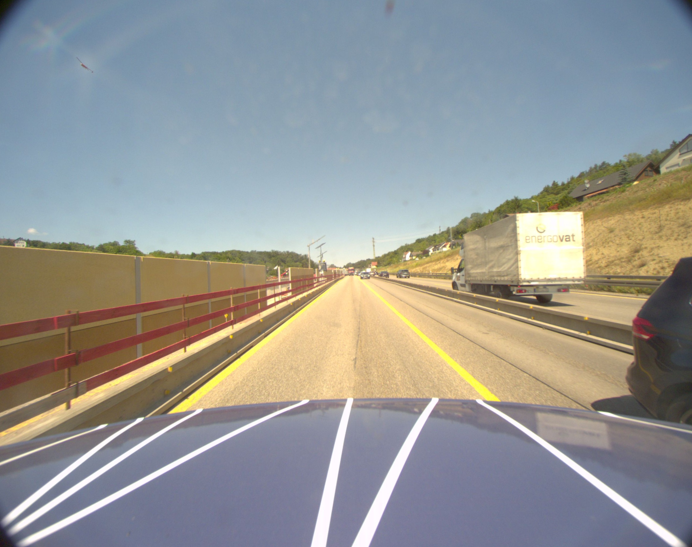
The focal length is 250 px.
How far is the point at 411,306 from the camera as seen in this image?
11132 mm

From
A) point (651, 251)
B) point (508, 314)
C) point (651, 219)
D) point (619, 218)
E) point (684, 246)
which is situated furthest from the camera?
point (619, 218)

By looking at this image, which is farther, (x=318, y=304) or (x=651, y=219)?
(x=651, y=219)

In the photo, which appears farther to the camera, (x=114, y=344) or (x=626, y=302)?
(x=114, y=344)

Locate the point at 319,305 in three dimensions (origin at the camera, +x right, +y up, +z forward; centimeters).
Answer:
(-132, -160, 1259)

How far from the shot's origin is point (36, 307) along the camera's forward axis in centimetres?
706

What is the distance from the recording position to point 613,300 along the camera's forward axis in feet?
7.57

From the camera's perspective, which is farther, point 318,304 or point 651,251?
point 651,251

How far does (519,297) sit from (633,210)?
23.1 m

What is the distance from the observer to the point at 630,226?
19.5m

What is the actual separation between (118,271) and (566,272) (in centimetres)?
1542

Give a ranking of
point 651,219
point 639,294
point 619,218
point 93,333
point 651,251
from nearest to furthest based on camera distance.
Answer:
point 639,294 → point 93,333 → point 651,251 → point 651,219 → point 619,218

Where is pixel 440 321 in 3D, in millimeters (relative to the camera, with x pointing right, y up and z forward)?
(3037, -1515, 7964)

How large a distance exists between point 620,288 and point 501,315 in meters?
6.01

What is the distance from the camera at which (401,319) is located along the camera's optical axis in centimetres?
844

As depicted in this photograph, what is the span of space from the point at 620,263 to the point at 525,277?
14.8 m

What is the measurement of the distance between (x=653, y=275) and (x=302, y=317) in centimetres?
863

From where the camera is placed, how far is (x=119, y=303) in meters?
9.47

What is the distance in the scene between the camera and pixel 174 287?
40.7ft

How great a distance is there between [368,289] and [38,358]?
58.6 ft

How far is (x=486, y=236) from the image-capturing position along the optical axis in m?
10.6

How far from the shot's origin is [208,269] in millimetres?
15327

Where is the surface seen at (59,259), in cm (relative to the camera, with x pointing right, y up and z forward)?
(-853, 41, 764)
